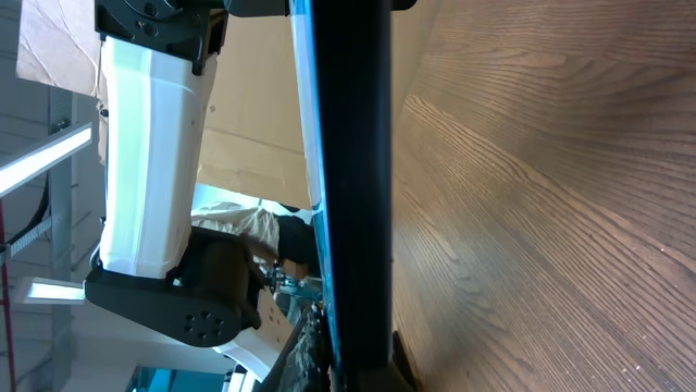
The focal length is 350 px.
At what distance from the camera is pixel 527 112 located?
42.9 centimetres

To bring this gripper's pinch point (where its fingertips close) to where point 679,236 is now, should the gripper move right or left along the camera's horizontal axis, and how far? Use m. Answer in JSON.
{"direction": "right", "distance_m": 0.237}

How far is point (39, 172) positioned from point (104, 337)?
2.454 m

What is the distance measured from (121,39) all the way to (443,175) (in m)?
0.502

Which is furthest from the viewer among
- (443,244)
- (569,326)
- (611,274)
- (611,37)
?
(443,244)

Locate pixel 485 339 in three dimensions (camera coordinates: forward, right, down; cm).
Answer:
(41.6, 16.6, 17.1)

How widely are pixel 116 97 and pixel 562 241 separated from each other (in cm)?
38.9

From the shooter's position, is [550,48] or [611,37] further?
[550,48]

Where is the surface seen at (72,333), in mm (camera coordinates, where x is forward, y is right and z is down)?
(4636, -3622, 1844)

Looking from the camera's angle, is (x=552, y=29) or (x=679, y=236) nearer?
(x=679, y=236)

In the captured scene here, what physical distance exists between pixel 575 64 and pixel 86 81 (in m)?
0.954

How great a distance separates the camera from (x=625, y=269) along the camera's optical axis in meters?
0.278

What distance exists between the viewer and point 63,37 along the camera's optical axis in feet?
2.519

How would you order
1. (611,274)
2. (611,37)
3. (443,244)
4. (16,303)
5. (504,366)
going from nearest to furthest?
(611,274)
(611,37)
(504,366)
(443,244)
(16,303)

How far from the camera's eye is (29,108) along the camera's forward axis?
361.3 centimetres

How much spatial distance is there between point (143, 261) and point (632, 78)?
17.36 inches

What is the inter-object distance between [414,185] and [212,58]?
20.68 inches

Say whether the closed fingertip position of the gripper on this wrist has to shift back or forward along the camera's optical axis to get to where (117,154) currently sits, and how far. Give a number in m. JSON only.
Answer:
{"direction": "forward", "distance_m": 0.141}

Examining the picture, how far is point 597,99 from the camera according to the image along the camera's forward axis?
336mm

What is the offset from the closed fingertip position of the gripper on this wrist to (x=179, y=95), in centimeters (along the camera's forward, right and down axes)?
(12.8, -10.5, -9.8)

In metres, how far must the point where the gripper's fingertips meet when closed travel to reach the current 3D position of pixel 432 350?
0.485

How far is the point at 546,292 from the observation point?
0.347m

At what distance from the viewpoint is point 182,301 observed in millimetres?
285

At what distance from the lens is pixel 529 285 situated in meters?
0.369

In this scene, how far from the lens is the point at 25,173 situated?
131.84 inches

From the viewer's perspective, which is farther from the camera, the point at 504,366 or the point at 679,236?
the point at 504,366

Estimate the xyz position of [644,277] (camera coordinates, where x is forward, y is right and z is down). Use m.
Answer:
(0.264, 0.226, 0.062)
